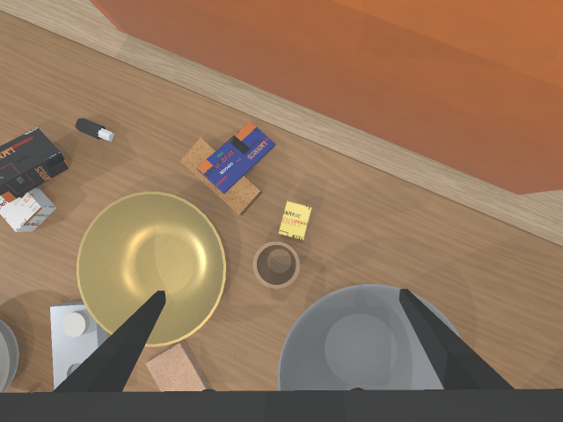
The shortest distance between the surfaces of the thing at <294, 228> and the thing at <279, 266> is 0.9 cm.
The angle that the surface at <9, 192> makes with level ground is 90 degrees.
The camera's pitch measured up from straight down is 5 degrees.
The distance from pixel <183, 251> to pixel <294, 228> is 15.4 cm.
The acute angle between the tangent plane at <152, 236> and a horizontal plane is 3 degrees.
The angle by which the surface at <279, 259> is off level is 0 degrees.
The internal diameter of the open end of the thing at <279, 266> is 4.3 cm.
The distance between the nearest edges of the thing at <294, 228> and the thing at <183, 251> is 6.5 cm.
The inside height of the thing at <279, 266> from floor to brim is 3.8 cm.
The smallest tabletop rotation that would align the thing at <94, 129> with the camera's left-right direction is 23 degrees.
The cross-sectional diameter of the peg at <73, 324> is 2.9 cm.
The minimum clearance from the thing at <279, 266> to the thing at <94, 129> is 23.5 cm.
